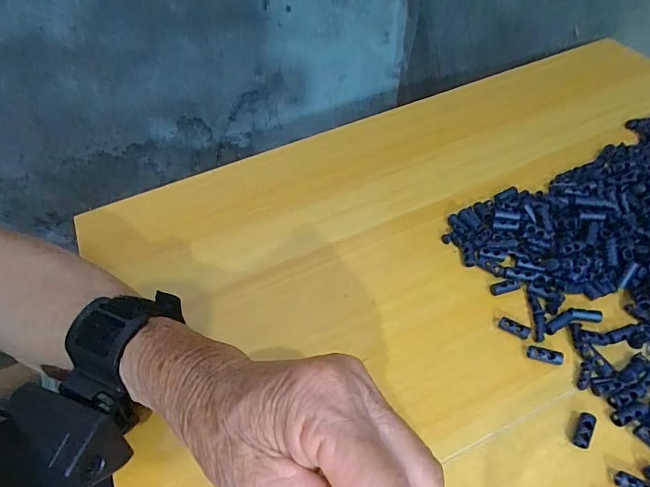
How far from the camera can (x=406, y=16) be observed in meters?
0.809

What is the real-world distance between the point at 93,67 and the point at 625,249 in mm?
809

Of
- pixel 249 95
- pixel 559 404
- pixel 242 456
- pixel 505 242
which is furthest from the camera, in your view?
pixel 249 95

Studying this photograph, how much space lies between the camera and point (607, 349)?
0.241m

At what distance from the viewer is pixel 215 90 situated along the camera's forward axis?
32.67 inches

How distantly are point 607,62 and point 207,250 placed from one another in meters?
0.466

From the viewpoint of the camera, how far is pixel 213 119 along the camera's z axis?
83.5 centimetres

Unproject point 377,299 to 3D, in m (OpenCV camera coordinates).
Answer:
(0.035, 0.040, 0.276)

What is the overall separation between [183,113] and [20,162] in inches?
11.89

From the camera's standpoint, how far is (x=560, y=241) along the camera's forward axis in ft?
0.940

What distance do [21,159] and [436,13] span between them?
2.579ft

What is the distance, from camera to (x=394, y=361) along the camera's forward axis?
247 mm

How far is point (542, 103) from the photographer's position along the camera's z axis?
0.421 m

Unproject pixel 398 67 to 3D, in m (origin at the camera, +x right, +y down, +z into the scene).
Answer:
(0.150, -0.358, 0.884)

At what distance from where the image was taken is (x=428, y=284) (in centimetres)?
28.4

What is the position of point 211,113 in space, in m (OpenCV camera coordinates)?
(-0.226, -0.254, 0.833)

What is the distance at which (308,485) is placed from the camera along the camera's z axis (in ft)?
0.458

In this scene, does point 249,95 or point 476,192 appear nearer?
point 476,192

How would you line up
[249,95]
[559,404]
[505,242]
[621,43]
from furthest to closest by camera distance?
[249,95], [621,43], [505,242], [559,404]

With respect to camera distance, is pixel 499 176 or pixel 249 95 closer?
pixel 499 176

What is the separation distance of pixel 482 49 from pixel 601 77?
27.1 centimetres

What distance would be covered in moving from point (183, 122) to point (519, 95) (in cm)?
62.9

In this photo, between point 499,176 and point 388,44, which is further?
point 388,44
